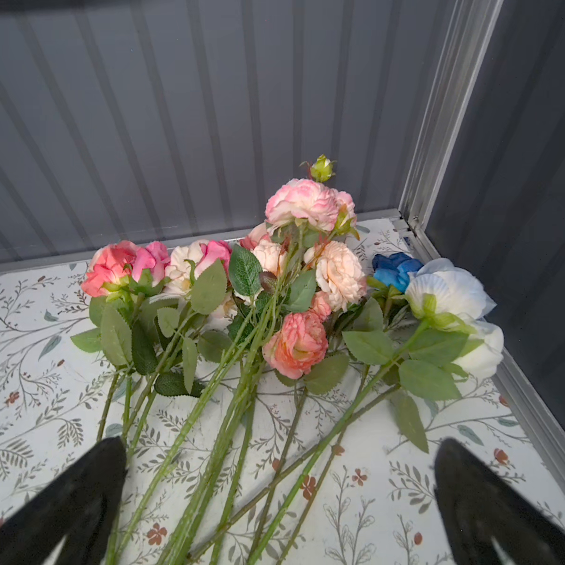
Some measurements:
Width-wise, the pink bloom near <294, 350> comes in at 2.0 inches.
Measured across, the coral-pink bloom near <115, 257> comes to 1.8 inches.
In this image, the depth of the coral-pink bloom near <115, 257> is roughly 15.6 inches.
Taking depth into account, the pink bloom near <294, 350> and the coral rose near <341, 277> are 3.2 inches apart.
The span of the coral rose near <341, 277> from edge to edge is 2.0 inches.
